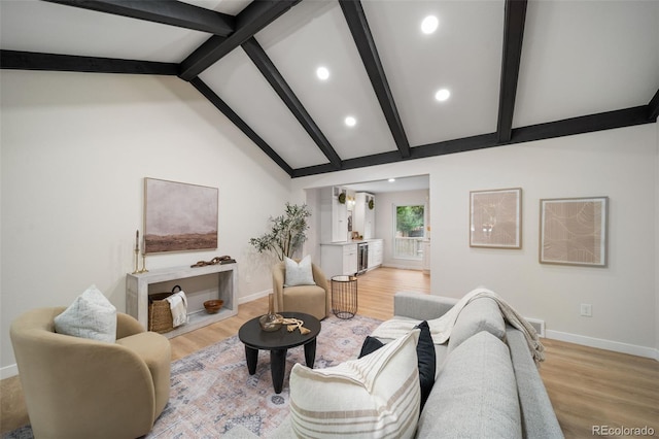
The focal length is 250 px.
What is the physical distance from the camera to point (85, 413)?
1.49 meters

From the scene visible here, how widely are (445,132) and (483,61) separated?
1014 millimetres

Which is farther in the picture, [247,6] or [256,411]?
[247,6]

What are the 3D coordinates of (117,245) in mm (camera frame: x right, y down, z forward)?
(-2509, 311, 2996)

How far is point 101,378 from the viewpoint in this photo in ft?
4.91

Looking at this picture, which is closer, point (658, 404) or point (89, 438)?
point (89, 438)

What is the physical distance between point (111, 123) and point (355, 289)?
3.71 metres

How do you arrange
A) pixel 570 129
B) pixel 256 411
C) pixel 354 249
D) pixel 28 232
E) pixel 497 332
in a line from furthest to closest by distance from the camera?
1. pixel 354 249
2. pixel 570 129
3. pixel 28 232
4. pixel 256 411
5. pixel 497 332

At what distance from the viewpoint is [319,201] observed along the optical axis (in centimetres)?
615

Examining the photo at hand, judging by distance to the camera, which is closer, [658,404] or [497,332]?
[497,332]

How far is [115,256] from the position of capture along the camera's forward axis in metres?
2.98

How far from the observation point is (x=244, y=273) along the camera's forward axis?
14.7ft

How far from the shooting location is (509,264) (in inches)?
129

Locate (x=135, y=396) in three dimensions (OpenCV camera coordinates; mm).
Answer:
(-1223, 1113, 1593)

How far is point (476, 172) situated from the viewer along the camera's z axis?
3.50 metres

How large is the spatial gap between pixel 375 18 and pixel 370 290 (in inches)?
172

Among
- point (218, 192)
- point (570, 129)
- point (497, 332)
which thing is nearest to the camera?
point (497, 332)

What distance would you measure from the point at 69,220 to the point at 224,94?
258 centimetres

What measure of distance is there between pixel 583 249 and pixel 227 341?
420 cm

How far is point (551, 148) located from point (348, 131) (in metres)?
2.62

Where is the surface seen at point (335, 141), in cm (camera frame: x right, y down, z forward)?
(10, -134, 434)

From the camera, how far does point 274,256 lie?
5.06 m

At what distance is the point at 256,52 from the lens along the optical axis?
3039 mm
